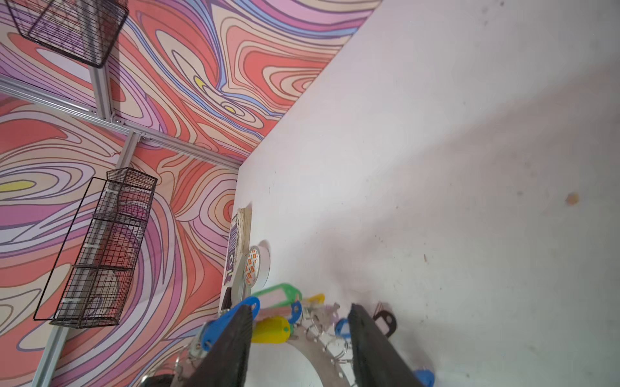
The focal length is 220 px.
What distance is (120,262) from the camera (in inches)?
24.60

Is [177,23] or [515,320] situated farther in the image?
[177,23]

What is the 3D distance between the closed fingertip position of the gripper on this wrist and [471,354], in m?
0.179

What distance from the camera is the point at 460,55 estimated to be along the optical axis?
24.2 cm

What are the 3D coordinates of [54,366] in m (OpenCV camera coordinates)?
(-0.565, 0.379, 0.503)

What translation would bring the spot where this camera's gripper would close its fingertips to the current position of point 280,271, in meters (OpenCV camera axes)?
(-0.035, 0.103, 0.355)

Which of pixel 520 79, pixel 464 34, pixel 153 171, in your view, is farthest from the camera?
pixel 153 171

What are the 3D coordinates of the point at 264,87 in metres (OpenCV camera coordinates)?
(-0.091, -0.274, 0.605)

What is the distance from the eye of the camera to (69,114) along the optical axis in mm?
684

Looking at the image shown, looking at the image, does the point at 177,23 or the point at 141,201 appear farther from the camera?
the point at 141,201

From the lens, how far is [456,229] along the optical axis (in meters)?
0.206

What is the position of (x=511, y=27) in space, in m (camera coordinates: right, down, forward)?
(0.206, -0.148, 0.208)

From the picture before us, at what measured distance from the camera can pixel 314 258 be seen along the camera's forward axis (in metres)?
0.368

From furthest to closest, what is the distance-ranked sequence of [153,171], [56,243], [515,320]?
[153,171] > [56,243] > [515,320]

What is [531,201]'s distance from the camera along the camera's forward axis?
169 millimetres

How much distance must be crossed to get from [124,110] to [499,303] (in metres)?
0.970

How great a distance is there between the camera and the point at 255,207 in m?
0.648

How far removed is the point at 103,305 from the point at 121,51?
0.621m

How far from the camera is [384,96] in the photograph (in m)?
0.325

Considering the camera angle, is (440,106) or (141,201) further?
(141,201)

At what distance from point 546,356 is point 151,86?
2.819 feet

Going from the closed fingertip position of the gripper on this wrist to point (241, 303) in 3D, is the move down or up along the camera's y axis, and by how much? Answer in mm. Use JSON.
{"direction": "down", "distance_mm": 35}

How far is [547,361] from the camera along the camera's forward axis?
144 mm

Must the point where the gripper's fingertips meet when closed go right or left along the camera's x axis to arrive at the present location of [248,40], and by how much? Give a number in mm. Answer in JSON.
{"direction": "left", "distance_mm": 112}

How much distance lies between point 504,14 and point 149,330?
935 millimetres

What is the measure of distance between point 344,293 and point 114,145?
0.851m

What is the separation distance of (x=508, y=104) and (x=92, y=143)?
99.0 cm
